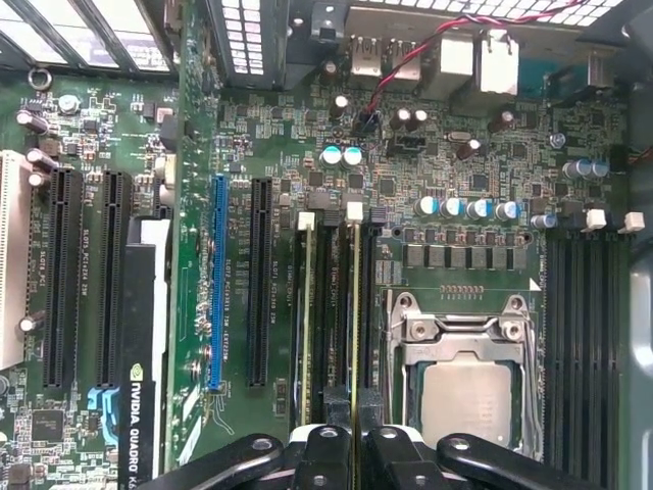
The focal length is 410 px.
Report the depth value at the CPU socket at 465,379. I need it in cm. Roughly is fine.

19 cm.

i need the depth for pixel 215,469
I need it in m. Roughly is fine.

0.09 m.

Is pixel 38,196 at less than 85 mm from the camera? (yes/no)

No.

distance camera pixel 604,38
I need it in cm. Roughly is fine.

17 cm.

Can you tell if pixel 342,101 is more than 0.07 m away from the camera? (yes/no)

Yes.

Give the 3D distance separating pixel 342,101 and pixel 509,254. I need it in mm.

106 mm.

